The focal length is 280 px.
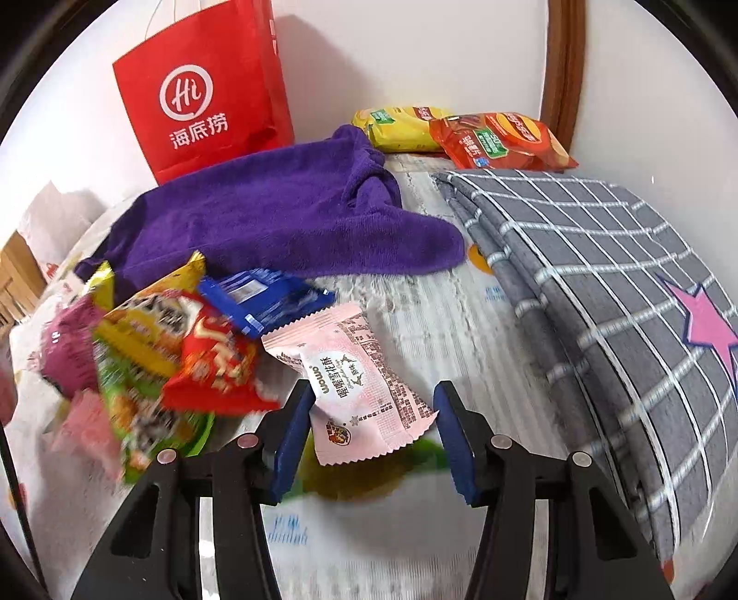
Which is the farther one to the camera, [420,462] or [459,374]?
[459,374]

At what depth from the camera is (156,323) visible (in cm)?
11.0

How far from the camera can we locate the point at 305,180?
282mm

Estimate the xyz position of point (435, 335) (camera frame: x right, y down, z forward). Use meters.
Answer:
(0.033, 0.012, 0.151)

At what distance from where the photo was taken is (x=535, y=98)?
359mm

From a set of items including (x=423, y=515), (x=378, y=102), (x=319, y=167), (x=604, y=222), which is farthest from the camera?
(x=378, y=102)

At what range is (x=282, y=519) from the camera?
0.090m

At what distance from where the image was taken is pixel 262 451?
7.1 cm

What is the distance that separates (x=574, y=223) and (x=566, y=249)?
56 mm

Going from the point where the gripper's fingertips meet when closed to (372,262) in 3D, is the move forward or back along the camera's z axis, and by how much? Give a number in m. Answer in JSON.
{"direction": "forward", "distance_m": 0.047}

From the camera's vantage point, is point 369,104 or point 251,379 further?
point 369,104

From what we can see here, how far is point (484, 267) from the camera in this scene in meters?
0.180

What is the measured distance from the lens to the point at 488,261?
0.577 feet

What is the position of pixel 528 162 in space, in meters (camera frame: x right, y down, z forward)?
(0.184, -0.181, 0.266)

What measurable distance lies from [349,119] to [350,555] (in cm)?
53.5

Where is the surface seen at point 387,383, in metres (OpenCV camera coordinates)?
(0.005, 0.028, 0.113)

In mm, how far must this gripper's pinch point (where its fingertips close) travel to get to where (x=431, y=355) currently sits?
35

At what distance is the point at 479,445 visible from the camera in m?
0.075

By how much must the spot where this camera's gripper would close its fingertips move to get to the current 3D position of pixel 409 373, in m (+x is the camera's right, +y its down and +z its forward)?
(0.016, -0.007, 0.008)

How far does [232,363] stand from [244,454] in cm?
5.5

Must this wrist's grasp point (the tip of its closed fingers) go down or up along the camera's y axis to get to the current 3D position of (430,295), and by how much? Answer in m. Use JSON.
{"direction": "up", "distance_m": 0.048}

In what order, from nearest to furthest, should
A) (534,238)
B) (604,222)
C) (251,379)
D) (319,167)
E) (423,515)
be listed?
(423,515), (251,379), (534,238), (604,222), (319,167)

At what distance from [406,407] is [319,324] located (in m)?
0.054

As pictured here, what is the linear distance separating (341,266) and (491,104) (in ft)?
1.541

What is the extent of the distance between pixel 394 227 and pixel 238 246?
0.322 feet

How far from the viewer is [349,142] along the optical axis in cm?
28.5

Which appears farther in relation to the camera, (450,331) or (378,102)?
(378,102)
